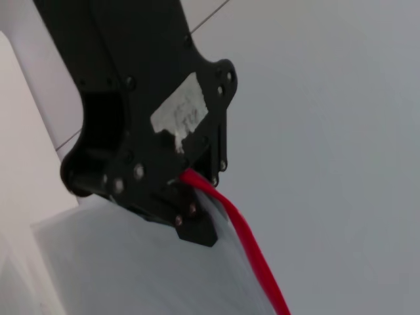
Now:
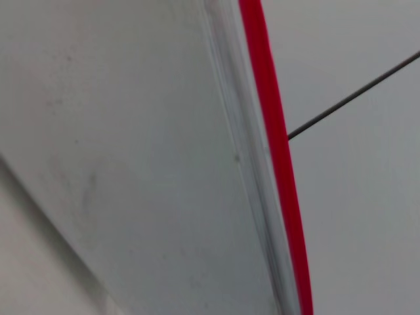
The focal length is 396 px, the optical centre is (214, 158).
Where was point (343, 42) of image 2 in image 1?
[386, 275]
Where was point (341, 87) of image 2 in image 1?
out of view
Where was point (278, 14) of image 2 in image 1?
[325, 245]
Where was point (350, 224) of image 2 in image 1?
out of view
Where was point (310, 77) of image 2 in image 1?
[360, 304]
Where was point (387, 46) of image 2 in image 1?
out of view
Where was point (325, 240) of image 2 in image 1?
out of view
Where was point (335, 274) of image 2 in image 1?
out of view
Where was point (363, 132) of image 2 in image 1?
out of view
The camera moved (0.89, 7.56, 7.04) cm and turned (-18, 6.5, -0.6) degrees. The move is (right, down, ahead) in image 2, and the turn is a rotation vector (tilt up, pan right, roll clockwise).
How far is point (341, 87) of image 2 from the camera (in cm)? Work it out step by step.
In image 1: out of view, so can't triangulate
Estimated depth ≈ 30.2 cm
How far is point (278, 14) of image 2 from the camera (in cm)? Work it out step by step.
In image 1: (325, 245)
Lens distortion: small
Corrected for the turn = (325, 245) rotated by (18, -6.5, 0.6) degrees = (276, 119)
Parallax in y = 119 - 14 = 105 px
Pixels from centre = 119 - 158 = -39 px
Depth = (focal length * move down - pixels from centre * move ahead) / parallax = (396 * 7.56 - (-39) * 7.04) / 105 = (2993.76 - (-274.56)) / 105 = 3268.32 / 105 = 31.1 cm
